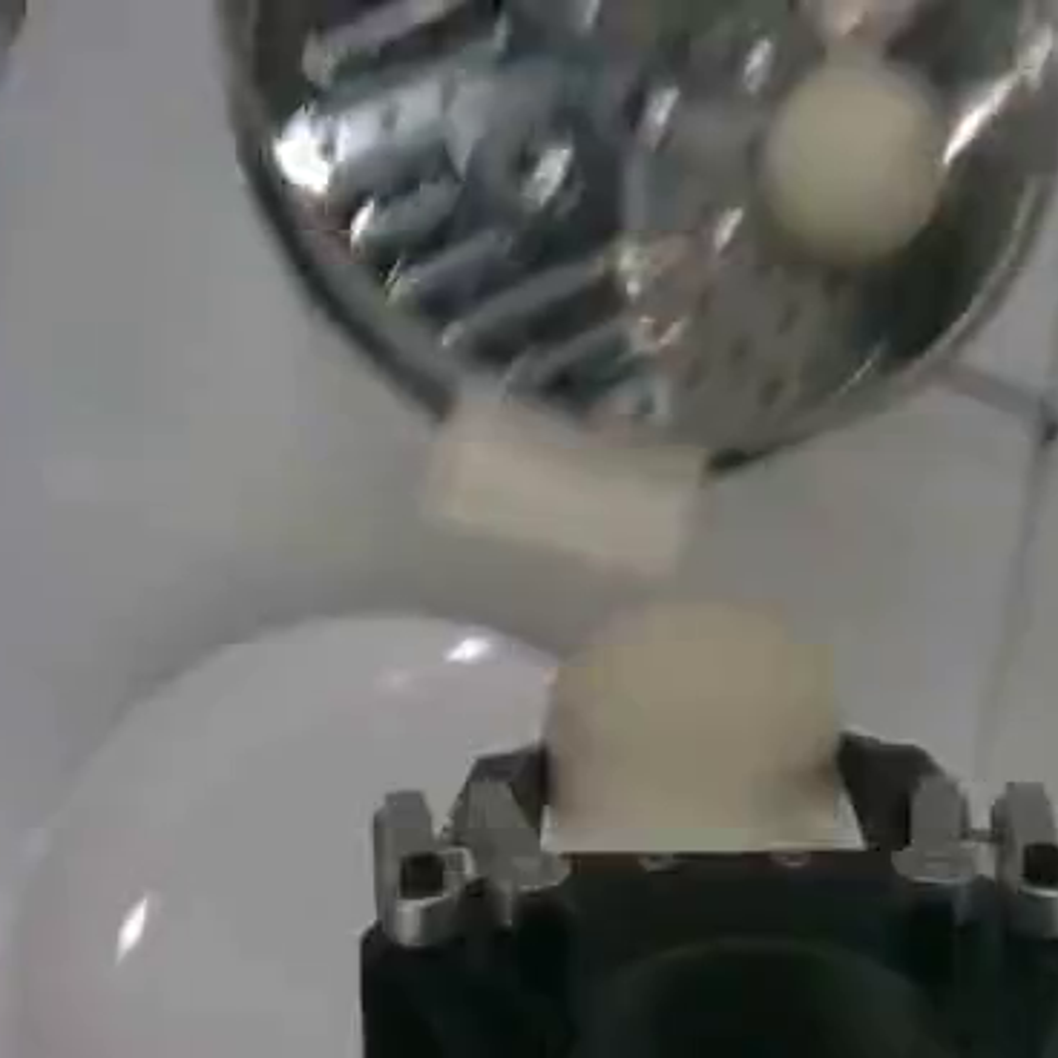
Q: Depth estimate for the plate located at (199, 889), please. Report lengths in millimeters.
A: 438 mm
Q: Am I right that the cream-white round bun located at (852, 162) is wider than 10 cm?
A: no
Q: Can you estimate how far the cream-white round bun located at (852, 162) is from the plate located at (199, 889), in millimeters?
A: 432 mm
